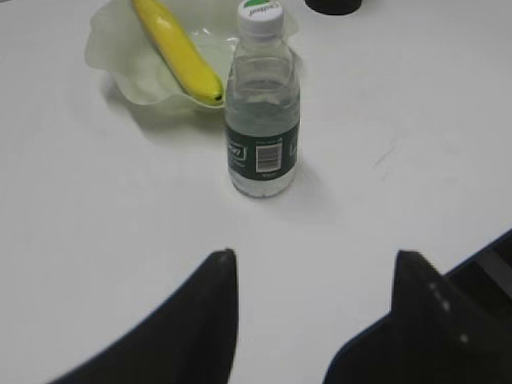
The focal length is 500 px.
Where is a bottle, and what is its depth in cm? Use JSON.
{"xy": [263, 95], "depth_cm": 36.3}
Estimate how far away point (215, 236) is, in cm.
40.9
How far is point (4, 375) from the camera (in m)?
0.330
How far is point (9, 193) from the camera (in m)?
0.429
